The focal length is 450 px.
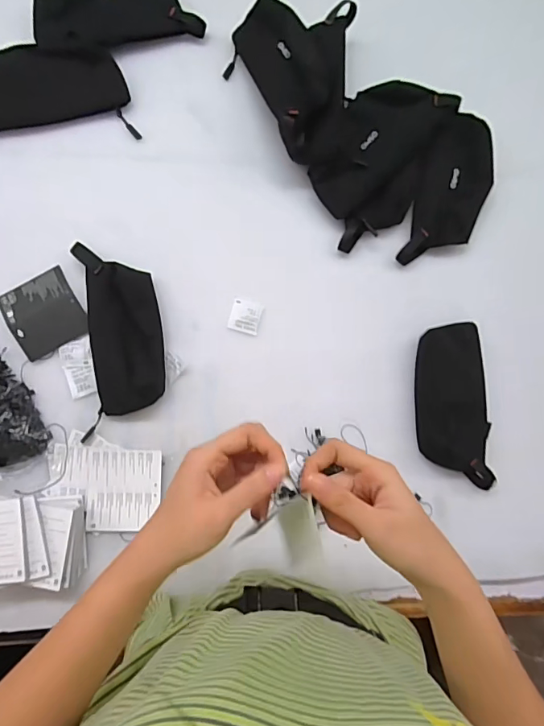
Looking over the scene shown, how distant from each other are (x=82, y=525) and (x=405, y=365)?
0.45 m

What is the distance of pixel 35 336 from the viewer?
1.859ft

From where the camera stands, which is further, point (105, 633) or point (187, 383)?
point (187, 383)

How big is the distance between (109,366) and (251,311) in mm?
192

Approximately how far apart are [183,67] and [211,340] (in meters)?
0.38

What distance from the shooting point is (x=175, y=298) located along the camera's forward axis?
595mm

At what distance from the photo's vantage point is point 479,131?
59.6cm

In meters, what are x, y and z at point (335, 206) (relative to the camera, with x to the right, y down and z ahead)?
(0.085, -0.208, 0.594)

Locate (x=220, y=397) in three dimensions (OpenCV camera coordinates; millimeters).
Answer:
(-67, 45, 583)

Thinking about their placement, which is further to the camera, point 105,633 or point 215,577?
point 215,577

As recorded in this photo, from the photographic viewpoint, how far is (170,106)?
24.12 inches

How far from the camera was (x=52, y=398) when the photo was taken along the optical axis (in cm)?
56.7

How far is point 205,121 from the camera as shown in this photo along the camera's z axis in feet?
2.03

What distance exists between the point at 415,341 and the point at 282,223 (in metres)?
0.24

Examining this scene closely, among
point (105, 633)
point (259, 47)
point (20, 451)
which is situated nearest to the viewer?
point (105, 633)

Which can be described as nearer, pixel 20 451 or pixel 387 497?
pixel 387 497

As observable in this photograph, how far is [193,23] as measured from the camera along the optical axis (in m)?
0.62

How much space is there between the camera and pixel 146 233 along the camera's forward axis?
0.60 meters

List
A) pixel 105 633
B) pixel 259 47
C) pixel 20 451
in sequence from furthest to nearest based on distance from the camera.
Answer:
pixel 259 47, pixel 20 451, pixel 105 633

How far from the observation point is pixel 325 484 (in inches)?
12.35

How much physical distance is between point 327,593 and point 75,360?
0.40m

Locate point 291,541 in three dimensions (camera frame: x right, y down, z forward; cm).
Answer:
(2.6, 23.1, 58.0)

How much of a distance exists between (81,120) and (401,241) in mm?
465
